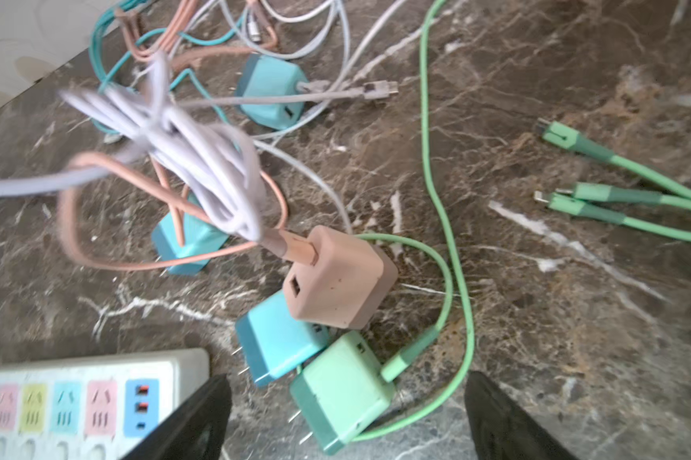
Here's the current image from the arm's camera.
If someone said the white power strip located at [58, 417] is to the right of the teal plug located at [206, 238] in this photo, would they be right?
no
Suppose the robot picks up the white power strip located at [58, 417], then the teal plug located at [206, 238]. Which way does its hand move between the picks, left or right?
right
